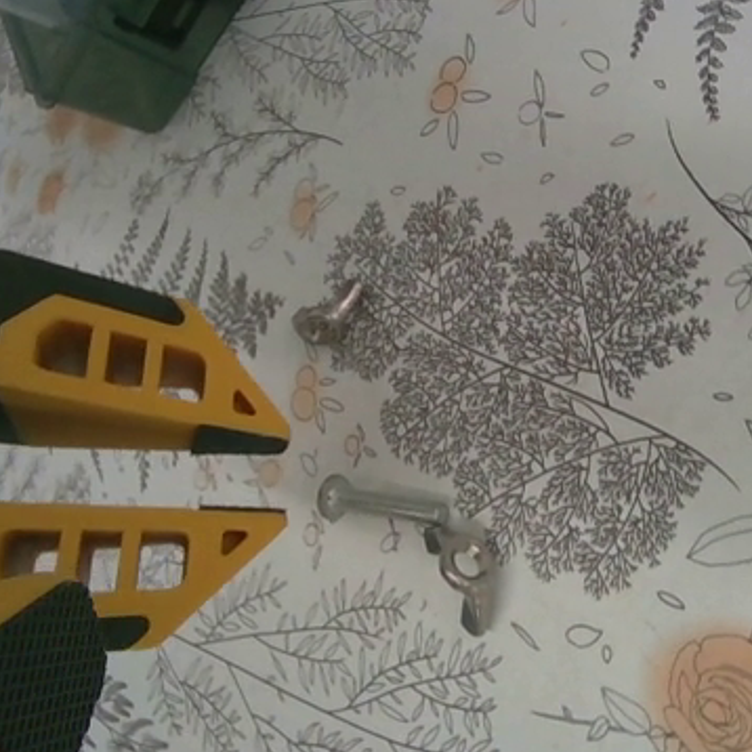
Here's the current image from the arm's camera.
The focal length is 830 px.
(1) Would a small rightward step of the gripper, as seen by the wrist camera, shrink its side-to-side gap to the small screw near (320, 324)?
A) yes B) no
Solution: B
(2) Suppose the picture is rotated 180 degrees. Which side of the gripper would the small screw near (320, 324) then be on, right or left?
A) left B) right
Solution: B
